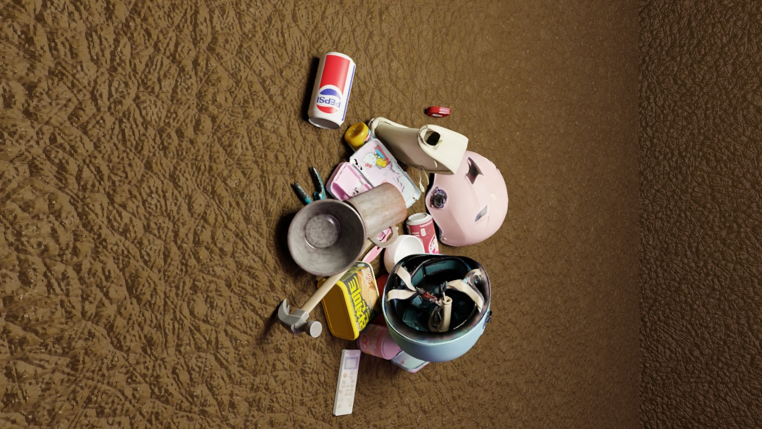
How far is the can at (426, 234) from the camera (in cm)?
130.2
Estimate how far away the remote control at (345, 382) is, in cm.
116.2
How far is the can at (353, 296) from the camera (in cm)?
111.8
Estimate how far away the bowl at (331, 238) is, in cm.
103.1
